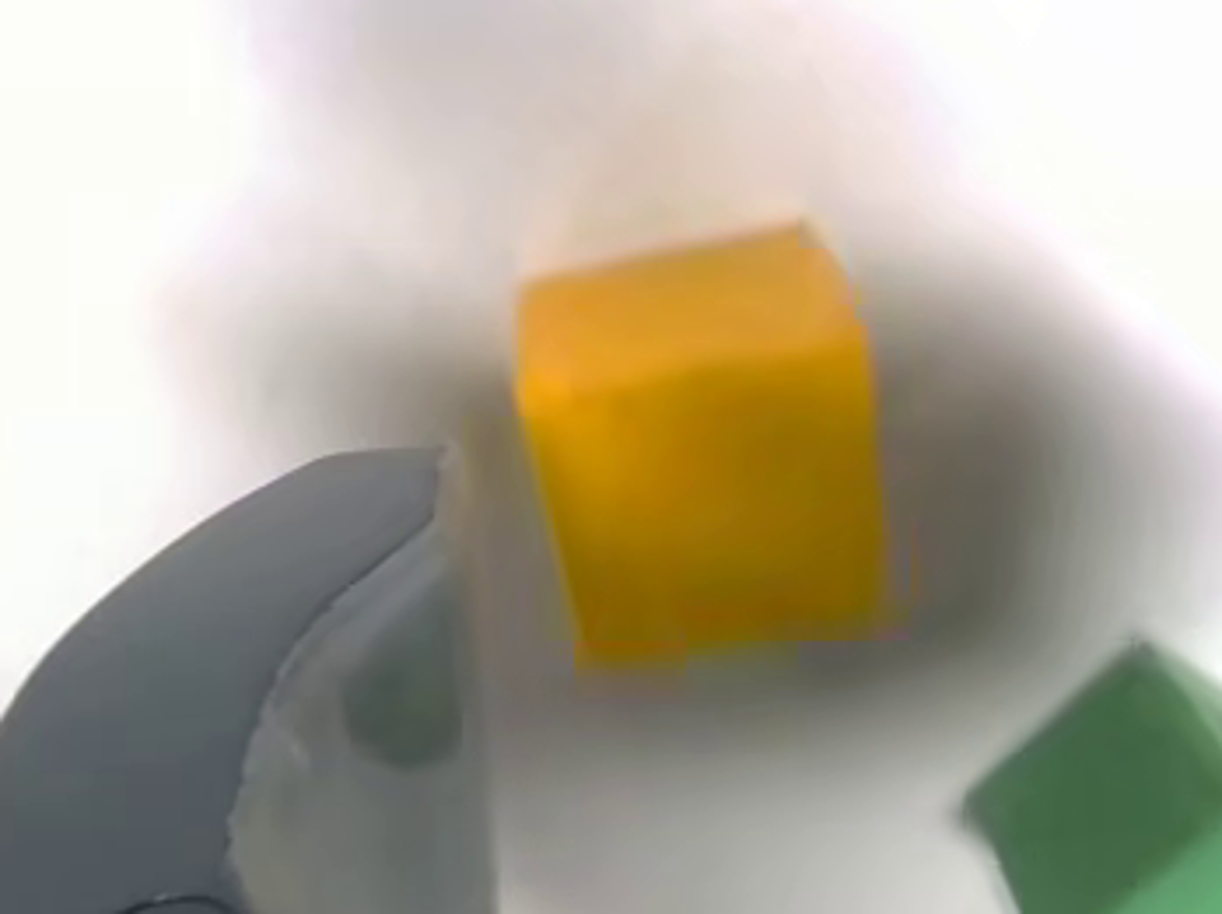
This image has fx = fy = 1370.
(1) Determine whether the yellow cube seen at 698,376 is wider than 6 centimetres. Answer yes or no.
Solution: no
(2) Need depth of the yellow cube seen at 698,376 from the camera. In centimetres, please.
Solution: 15.5 centimetres
